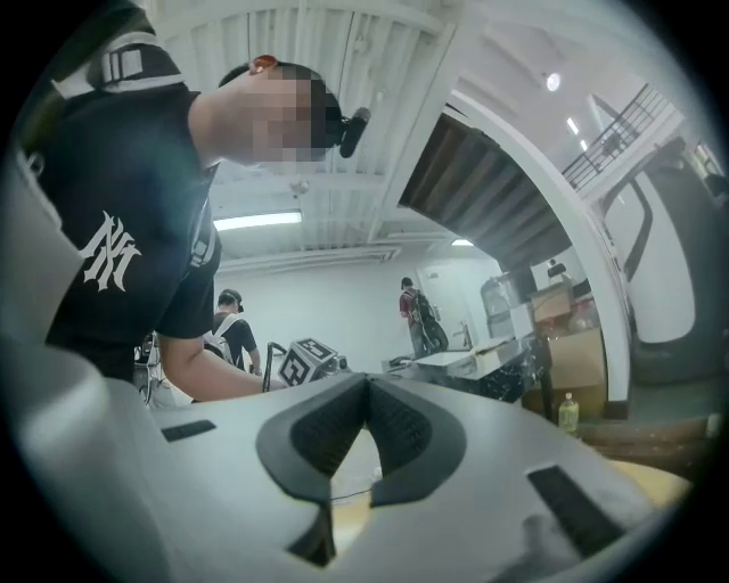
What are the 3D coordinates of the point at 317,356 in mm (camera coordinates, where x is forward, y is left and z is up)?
(243, 67, -99)

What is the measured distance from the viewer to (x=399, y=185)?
182.8 cm

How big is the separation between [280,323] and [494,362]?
285.4cm

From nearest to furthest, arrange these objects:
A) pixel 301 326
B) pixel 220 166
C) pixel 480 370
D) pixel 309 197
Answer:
pixel 480 370 → pixel 220 166 → pixel 309 197 → pixel 301 326

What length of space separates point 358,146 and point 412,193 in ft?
2.927

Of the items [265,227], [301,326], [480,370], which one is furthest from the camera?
[301,326]

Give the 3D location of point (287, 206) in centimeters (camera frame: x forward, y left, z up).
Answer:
(209.9, 101.0, 113.2)

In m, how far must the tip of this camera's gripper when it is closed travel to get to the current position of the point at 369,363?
2.878

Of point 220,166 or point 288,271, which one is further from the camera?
point 288,271

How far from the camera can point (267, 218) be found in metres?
1.731

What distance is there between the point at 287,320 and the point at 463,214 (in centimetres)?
308.1

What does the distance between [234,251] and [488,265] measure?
19.185 feet

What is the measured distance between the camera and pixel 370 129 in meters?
1.346

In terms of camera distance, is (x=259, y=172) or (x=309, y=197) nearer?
(x=259, y=172)

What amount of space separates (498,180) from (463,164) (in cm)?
44.1

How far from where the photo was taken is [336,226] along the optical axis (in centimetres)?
271.5

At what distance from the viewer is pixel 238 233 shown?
2.298 meters

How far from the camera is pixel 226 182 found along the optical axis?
58.44 inches

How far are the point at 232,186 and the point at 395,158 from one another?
1.815m

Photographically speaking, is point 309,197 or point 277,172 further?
point 309,197

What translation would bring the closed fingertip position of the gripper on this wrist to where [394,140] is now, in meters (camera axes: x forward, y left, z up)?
(1.353, -0.343, 1.619)

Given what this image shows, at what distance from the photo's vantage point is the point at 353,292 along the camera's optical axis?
3.105 metres

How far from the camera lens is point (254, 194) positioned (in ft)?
5.370

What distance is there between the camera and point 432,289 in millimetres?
3457

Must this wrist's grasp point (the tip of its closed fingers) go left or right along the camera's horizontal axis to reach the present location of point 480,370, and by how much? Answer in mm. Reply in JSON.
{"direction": "right", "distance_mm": 388}

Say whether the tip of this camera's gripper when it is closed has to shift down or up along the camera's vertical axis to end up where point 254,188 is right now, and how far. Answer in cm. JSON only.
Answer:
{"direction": "up", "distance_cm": 118.9}

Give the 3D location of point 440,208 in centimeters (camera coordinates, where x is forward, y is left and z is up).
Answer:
(211.2, -105.7, 111.0)
